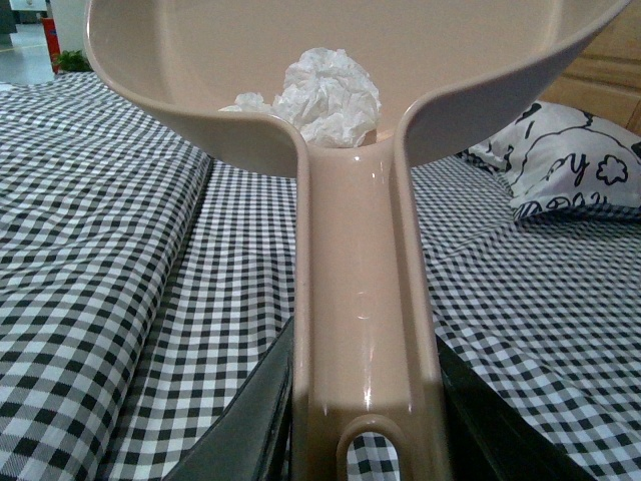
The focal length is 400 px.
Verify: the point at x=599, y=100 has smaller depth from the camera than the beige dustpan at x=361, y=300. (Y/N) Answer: N.
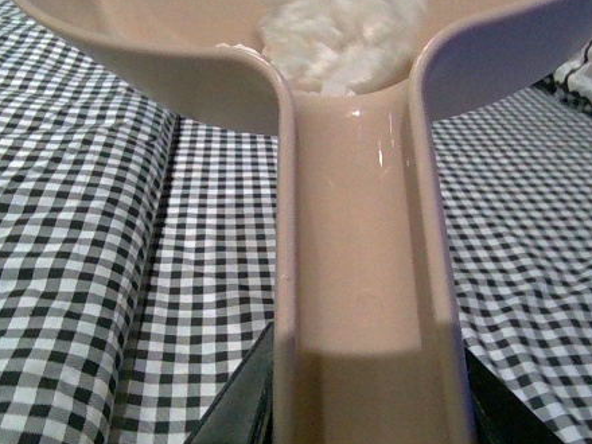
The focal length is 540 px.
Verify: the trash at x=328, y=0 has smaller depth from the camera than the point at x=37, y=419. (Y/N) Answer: Y.
